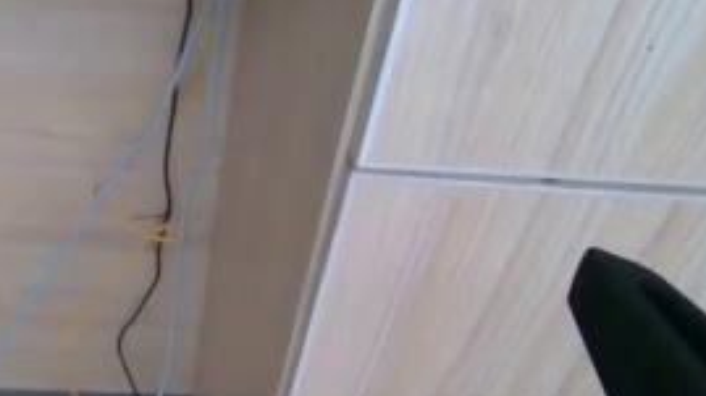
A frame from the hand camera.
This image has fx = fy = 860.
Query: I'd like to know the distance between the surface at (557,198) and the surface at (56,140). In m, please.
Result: approx 0.677 m
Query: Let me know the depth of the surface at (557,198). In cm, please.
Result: About 43.9 cm.
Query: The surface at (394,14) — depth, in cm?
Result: Depth: 36.8 cm.
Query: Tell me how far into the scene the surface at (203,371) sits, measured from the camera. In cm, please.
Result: Depth: 104.3 cm.
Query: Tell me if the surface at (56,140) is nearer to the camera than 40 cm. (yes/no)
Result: no
